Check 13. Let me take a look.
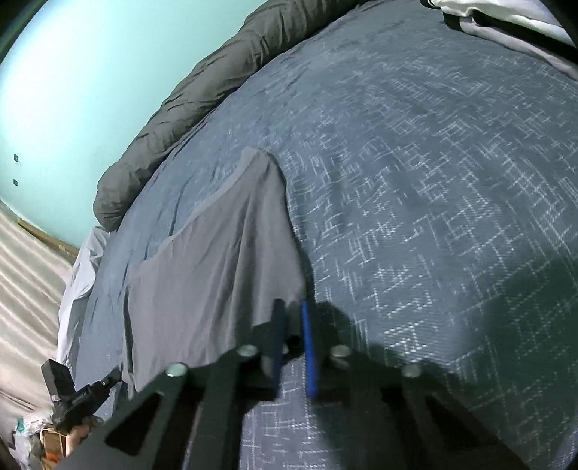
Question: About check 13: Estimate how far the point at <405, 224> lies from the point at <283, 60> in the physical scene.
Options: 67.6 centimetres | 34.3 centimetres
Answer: 67.6 centimetres

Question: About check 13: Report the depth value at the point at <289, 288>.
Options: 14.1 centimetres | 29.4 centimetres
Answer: 14.1 centimetres

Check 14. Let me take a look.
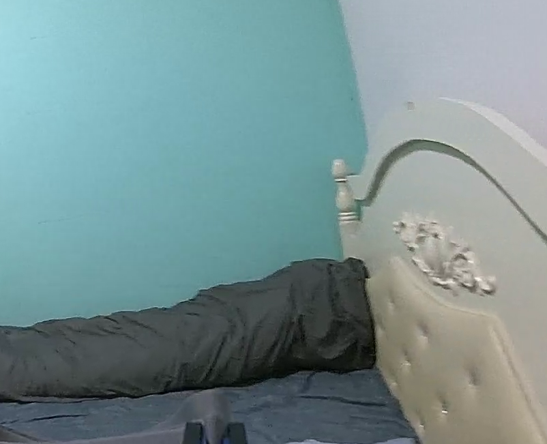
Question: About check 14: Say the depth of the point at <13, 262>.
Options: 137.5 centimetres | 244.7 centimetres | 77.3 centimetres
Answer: 137.5 centimetres

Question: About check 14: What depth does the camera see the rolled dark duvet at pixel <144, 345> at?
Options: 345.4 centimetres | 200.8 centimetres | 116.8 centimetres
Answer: 116.8 centimetres

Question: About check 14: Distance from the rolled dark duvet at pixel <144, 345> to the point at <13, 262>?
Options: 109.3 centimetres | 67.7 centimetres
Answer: 67.7 centimetres

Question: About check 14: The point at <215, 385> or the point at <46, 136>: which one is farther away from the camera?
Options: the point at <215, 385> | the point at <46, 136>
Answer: the point at <46, 136>

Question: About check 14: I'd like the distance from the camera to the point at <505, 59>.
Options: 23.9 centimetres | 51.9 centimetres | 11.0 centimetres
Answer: 51.9 centimetres

